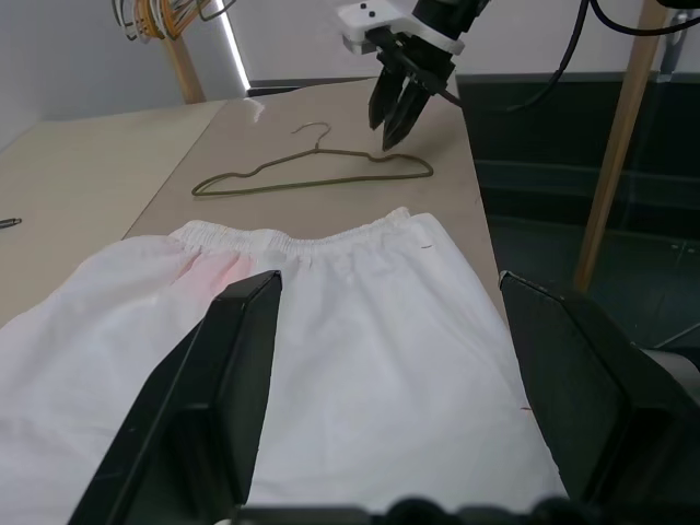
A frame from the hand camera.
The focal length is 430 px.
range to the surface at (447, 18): 37.5 cm.
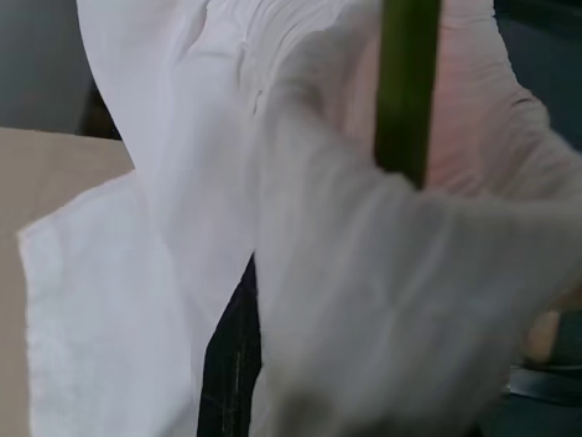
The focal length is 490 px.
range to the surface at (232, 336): 7.7 cm.
